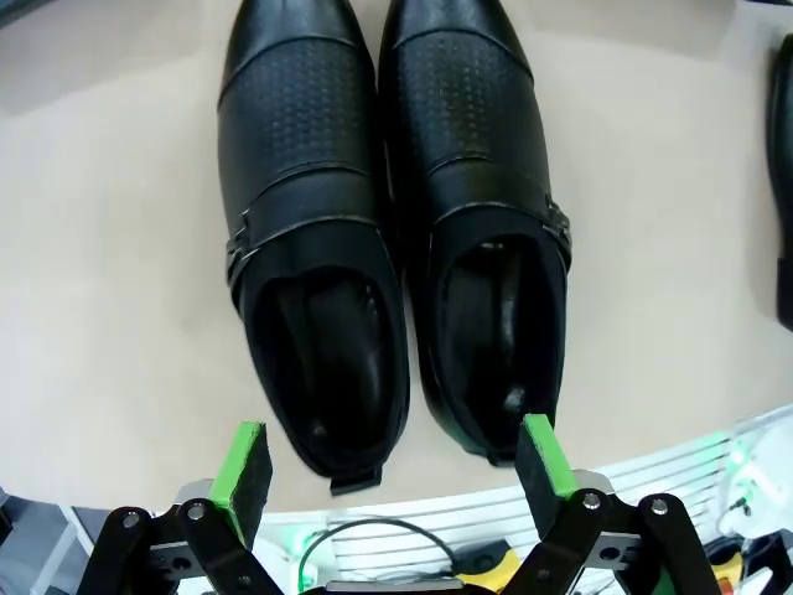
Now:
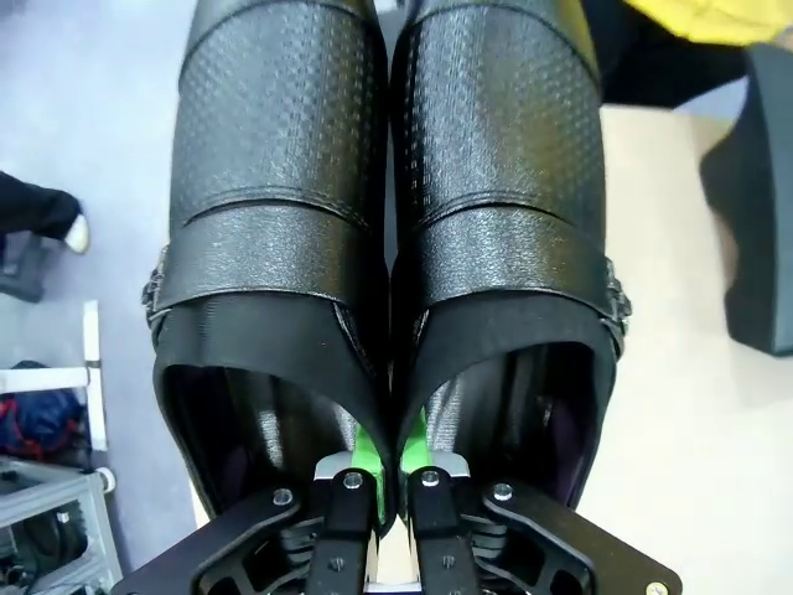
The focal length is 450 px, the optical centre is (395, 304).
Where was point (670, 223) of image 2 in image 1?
out of view
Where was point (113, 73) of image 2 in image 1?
out of view
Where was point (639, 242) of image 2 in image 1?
out of view
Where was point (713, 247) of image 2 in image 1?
out of view
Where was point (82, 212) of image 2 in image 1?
out of view
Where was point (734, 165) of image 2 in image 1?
out of view
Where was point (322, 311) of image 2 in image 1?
moved
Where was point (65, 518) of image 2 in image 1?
out of view
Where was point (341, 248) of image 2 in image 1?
moved
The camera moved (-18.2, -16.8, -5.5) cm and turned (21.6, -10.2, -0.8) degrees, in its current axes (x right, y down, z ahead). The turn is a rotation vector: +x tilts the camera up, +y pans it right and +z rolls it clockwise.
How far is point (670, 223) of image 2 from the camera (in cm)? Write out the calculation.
In image 1: out of view, so can't triangulate
Depth by eye ≈ 33.3 cm
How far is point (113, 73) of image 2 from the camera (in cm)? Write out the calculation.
In image 1: out of view, so can't triangulate
Depth by eye ≈ 144.9 cm
